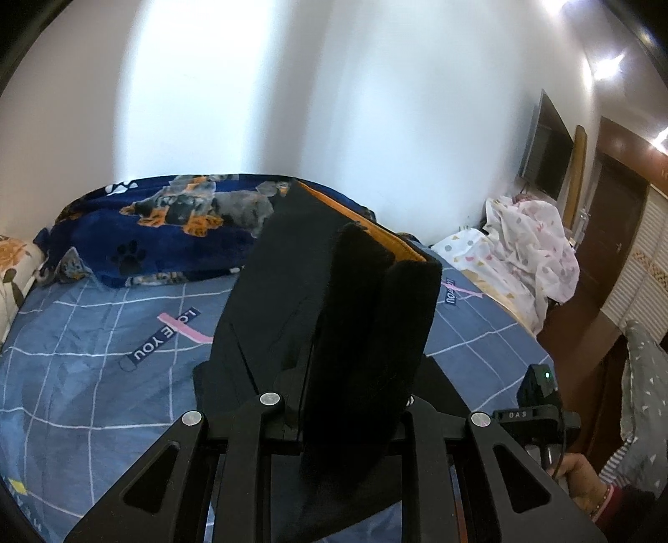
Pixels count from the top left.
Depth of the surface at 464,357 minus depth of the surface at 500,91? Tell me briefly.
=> -31.3 cm.
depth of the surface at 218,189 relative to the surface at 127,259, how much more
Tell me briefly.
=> Roughly 14.0 cm.
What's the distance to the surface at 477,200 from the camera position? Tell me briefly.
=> 102.1 cm, roughly.
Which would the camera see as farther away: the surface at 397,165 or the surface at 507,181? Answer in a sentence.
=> The surface at 507,181 is more distant.
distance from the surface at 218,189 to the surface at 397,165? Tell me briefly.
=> approx 54.7 cm
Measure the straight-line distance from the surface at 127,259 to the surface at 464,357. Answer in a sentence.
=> I get 64.5 cm.
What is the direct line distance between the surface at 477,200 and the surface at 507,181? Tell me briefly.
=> ~29.1 cm
